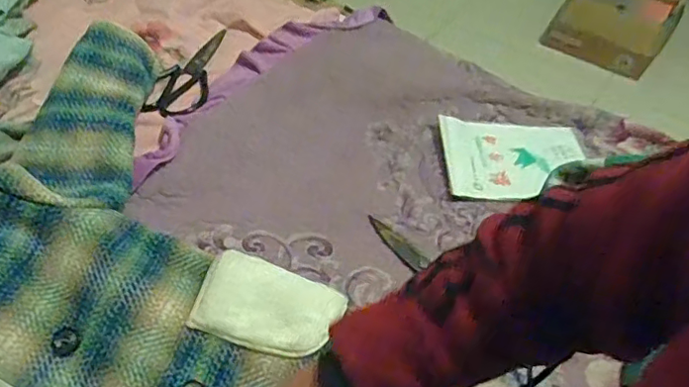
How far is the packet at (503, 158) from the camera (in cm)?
71.6
